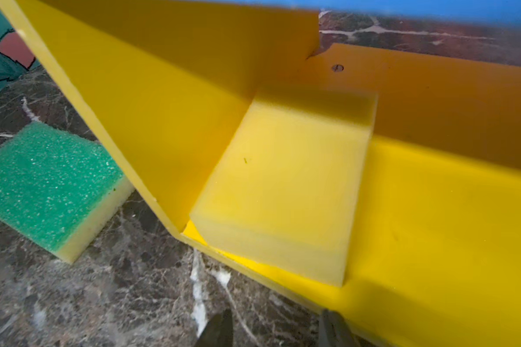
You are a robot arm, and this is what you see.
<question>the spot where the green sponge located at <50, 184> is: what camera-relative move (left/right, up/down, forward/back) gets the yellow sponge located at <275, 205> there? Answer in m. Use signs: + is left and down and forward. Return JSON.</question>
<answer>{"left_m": 0.146, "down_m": -0.004, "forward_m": 0.061}</answer>
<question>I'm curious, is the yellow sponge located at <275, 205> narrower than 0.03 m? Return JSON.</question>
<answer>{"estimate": false}</answer>
